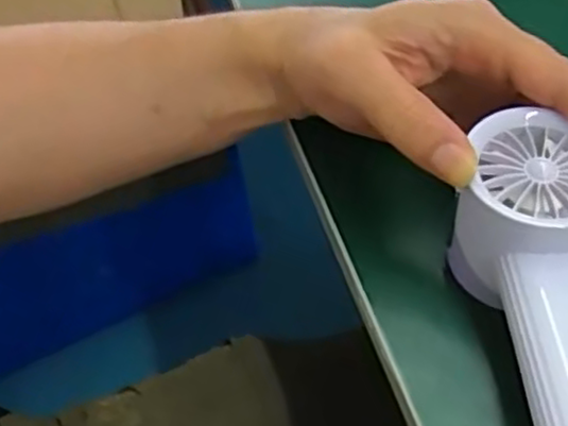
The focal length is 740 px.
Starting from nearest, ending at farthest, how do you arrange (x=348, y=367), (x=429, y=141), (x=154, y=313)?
(x=429, y=141), (x=348, y=367), (x=154, y=313)

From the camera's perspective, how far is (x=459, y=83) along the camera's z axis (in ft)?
1.005

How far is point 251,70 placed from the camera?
33.9 cm

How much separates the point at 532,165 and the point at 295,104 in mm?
118

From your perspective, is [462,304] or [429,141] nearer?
[429,141]

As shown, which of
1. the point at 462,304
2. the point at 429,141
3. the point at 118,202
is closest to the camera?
the point at 429,141

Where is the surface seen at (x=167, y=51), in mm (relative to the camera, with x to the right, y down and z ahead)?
(-52, -74, 354)

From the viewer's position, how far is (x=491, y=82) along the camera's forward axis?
0.295 meters

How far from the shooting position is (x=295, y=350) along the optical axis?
1.578ft

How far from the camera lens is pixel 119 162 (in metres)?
0.377

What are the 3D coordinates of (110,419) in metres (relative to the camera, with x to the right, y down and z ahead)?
(-0.099, 0.122, 0.453)

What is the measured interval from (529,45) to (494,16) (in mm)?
18

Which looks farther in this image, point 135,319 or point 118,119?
point 135,319

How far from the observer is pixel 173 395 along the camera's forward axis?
0.456 meters

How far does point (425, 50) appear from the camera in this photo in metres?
0.291

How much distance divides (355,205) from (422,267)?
45 millimetres

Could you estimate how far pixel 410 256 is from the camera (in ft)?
1.048

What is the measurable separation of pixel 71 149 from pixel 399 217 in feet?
0.531

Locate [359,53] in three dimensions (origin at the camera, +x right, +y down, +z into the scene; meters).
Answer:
(0.030, -0.061, 0.282)

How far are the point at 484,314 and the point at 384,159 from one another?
96 millimetres

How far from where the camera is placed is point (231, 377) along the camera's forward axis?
1.508ft

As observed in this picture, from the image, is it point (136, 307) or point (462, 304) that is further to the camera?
point (136, 307)

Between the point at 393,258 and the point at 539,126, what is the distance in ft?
0.276
